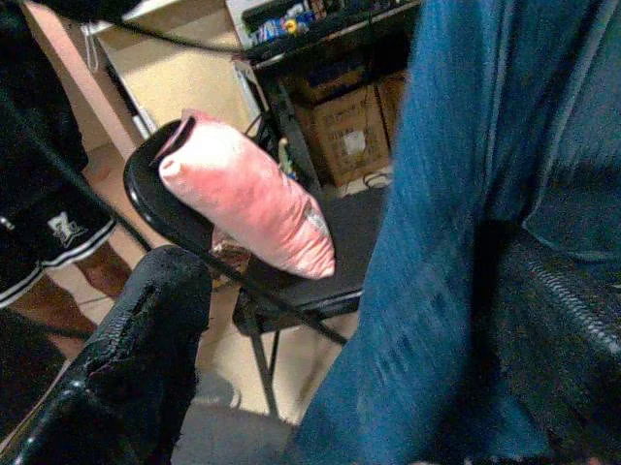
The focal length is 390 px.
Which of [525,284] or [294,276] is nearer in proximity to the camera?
[525,284]

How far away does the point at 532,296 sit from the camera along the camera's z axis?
69 millimetres

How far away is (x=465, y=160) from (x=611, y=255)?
57mm

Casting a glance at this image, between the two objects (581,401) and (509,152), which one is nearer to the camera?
(581,401)

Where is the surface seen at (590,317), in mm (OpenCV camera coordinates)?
(42, 13, 58)

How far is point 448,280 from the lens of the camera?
3.11 inches

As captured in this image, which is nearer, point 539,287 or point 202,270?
point 539,287

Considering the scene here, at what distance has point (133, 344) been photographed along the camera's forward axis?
0.064 m

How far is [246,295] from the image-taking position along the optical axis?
78.5cm

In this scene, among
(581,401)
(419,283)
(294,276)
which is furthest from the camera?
(294,276)

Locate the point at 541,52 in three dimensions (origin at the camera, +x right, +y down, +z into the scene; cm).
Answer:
(4.3, -3.3, 7.2)

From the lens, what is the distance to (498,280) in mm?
77

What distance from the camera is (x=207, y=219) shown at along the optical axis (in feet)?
2.352

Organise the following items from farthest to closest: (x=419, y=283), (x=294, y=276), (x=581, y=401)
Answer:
(x=294, y=276) → (x=419, y=283) → (x=581, y=401)

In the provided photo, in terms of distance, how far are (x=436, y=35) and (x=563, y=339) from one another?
2.15 inches

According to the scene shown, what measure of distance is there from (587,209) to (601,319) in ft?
0.157

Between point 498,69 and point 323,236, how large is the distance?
2.473ft

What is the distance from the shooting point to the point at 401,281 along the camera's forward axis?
0.269 ft

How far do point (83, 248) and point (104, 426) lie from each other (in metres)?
0.865

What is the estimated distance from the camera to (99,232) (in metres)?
0.816

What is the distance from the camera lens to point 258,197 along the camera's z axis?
73.0 cm

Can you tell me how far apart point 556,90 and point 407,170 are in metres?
0.034

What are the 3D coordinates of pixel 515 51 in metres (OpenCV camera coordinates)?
(0.036, -0.031, 0.068)
